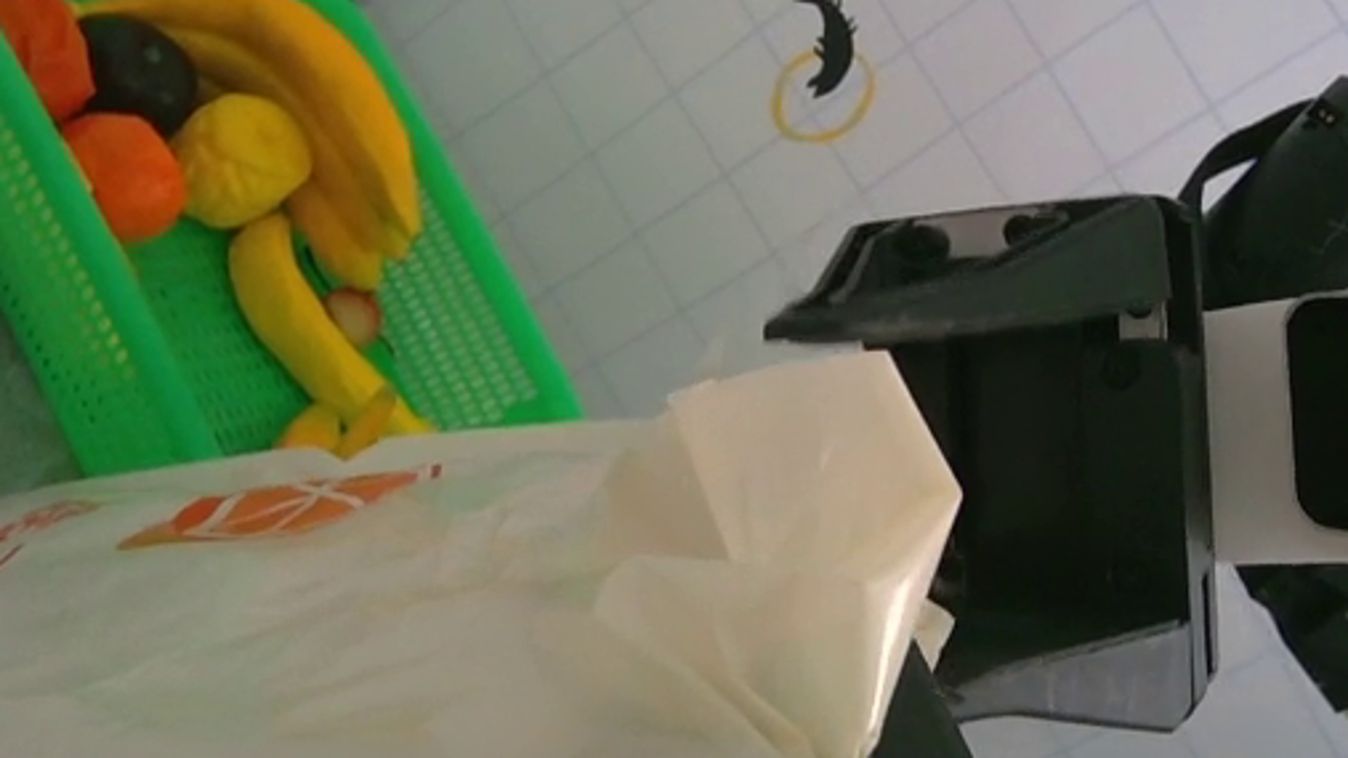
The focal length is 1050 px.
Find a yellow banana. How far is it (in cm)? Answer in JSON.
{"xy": [288, 320], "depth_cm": 55.2}
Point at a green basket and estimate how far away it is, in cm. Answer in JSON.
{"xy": [152, 371], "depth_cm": 38.5}
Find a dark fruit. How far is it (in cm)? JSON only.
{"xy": [142, 73], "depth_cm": 51.6}
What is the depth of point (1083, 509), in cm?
19.8
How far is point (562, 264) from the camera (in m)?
0.825
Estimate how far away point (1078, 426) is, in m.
0.198
